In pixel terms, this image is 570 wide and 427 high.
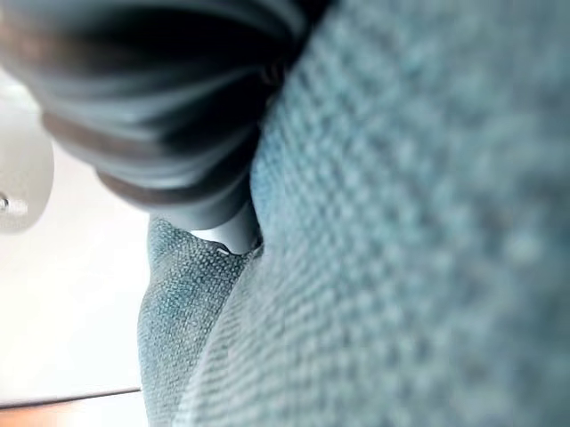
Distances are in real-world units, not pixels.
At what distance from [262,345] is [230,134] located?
0.050m

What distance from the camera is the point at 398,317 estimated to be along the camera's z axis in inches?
1.89

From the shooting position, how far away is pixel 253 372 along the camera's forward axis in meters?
0.067

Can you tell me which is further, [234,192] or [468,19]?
[234,192]

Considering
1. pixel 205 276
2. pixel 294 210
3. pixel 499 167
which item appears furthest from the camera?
pixel 205 276

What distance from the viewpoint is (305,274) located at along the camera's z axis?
0.206ft

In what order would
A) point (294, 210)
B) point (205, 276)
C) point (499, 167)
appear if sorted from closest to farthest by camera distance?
point (499, 167) < point (294, 210) < point (205, 276)

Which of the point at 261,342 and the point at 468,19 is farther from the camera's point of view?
the point at 261,342

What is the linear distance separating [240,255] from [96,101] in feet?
0.202

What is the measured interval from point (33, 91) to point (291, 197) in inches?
2.13

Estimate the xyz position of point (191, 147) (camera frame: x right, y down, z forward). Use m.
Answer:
(-0.016, -0.016, 0.057)

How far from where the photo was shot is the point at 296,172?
0.062 metres

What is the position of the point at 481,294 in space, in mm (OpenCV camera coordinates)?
(31, 10, 42)

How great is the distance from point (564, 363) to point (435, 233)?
22 millimetres

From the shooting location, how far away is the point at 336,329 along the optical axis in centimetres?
5.3

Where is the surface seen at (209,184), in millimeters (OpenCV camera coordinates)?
(-15, -10, 69)

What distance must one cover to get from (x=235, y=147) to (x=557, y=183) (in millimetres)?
56

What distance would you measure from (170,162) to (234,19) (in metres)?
0.028

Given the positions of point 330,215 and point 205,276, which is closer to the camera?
point 330,215

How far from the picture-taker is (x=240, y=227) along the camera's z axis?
0.090 m

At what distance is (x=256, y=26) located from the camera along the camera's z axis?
0.050 meters

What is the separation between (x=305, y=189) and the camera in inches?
2.40

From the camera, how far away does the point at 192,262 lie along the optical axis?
107mm
